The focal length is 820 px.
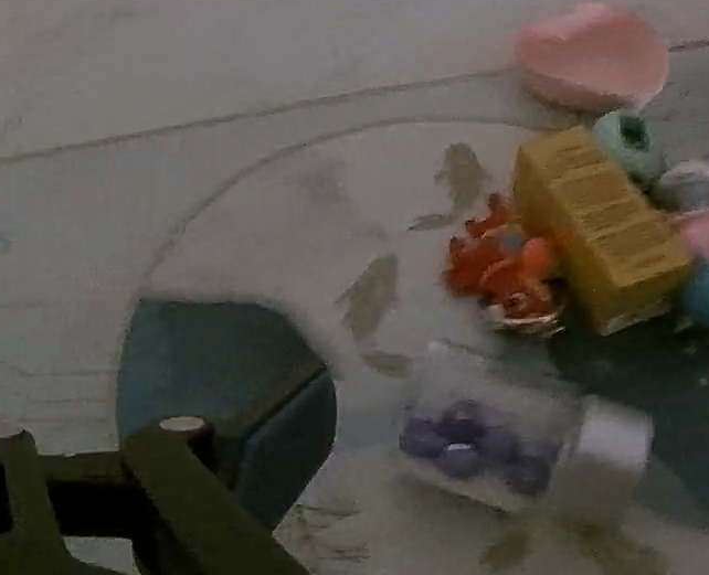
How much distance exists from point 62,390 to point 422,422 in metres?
0.117

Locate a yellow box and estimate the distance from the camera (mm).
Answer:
[599, 243], 260 mm

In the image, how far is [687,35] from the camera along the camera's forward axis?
0.384 metres

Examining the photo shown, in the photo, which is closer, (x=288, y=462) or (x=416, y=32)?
(x=288, y=462)

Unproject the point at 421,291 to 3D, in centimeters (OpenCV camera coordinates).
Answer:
(2.3, 0.1, 28.0)

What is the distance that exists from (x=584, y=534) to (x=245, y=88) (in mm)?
224

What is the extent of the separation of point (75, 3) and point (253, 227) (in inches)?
7.27

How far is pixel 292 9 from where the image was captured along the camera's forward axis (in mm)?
385

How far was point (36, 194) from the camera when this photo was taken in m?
0.306

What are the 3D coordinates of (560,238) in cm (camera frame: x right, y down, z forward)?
(6.9, -1.6, 27.4)

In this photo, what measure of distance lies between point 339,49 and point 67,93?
0.125 m

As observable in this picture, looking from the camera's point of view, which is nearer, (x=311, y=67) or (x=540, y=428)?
(x=540, y=428)

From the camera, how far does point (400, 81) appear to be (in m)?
0.351

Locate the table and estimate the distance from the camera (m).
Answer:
(6, 64), 0.358 m

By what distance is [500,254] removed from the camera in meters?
0.273

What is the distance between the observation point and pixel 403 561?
0.750 ft

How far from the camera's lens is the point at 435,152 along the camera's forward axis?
0.321 meters

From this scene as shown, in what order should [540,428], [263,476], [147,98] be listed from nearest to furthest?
[263,476] < [540,428] < [147,98]

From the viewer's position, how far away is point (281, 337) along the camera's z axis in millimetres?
269
